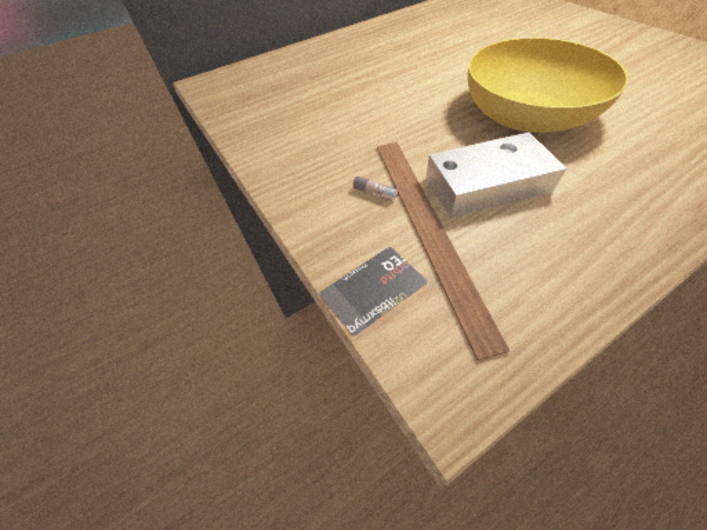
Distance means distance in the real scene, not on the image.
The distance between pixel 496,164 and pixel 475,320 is 17.1cm.
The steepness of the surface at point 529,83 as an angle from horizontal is 33°.
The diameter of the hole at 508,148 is 1.8cm.
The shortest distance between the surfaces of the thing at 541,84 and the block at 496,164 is 1.6cm.
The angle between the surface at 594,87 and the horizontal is 53°.
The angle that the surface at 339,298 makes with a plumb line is 90°.
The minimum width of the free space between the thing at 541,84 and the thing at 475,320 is 11.0cm.
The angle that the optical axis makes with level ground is 55°.
